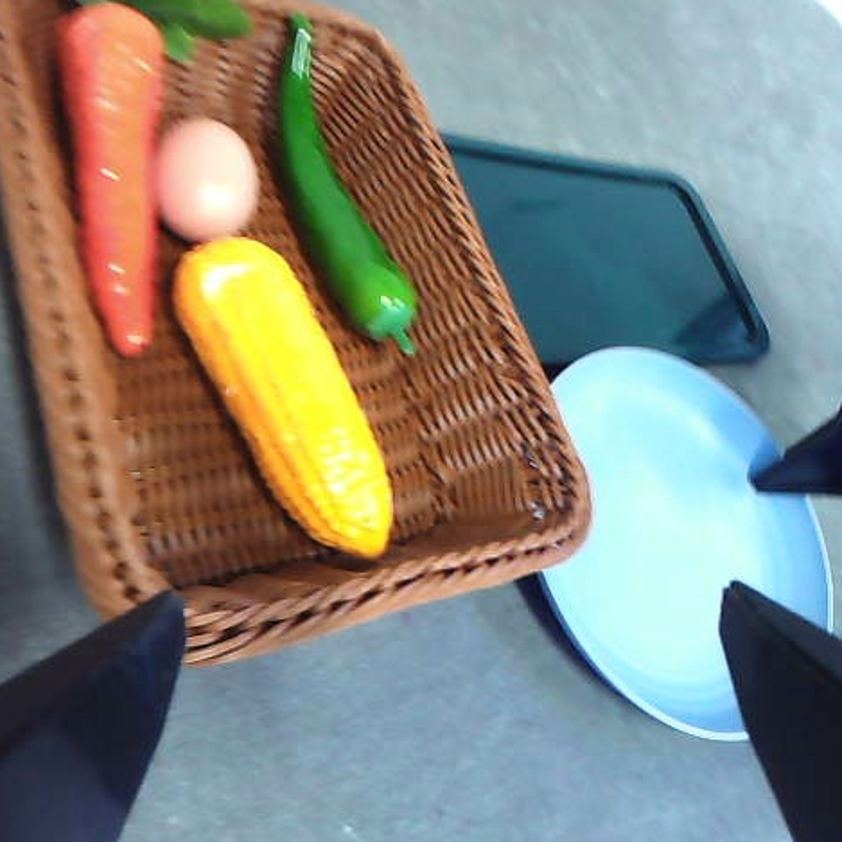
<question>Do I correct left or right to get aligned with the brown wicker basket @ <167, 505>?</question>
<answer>From what I can see, left.</answer>
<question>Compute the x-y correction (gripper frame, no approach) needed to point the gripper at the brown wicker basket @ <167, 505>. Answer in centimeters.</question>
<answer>Move the gripper 10.7 centimeters to the left and 6.7 centimeters down.</answer>
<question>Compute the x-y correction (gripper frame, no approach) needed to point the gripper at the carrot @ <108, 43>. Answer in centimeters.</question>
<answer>Aligning the claw with the carrot @ <108, 43> in gripper coordinates takes 13.6 centimeters to the left and 9.4 centimeters up.</answer>
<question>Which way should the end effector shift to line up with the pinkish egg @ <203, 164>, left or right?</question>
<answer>Going by the photo, left.</answer>
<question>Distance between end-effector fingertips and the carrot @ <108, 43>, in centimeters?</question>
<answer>29.4 centimeters, roughly.</answer>
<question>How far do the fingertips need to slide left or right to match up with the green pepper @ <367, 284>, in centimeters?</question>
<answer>It's 4.0 centimeters to the left.</answer>
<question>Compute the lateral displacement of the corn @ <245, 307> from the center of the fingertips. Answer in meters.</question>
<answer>From here, 0.080 meters to the left.</answer>
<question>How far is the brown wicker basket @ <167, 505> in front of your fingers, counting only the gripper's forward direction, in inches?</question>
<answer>6.5 inches in the pointing direction.</answer>
